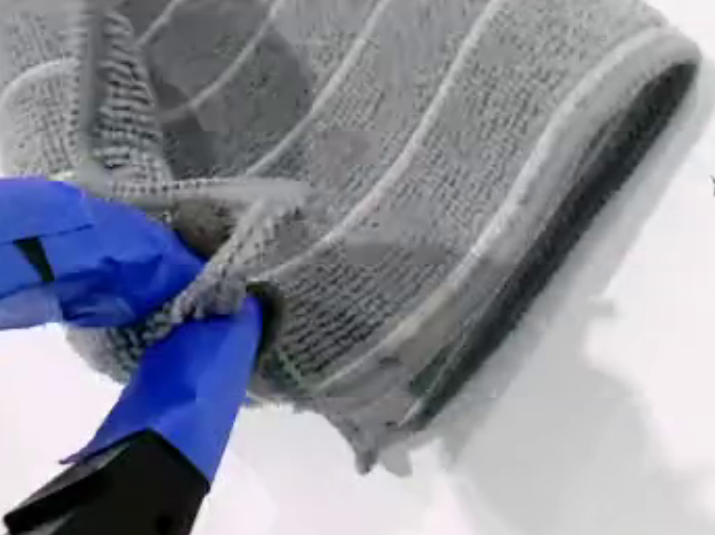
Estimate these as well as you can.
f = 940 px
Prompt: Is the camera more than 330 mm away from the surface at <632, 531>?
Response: no

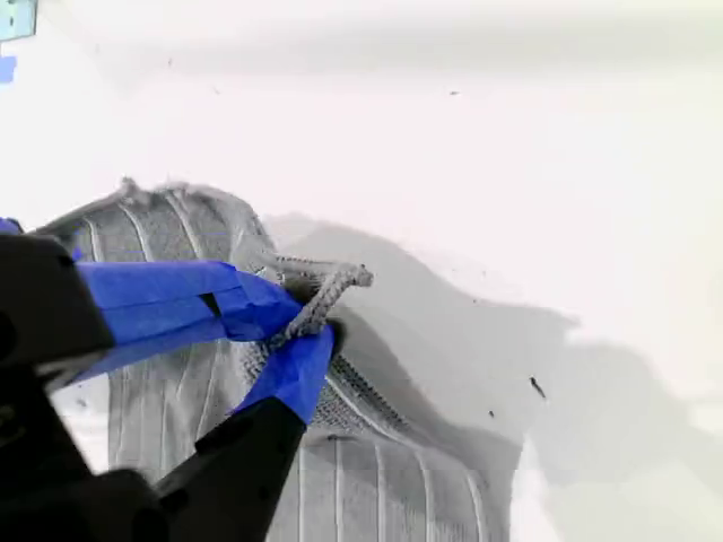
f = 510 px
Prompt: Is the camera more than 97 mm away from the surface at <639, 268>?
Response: yes

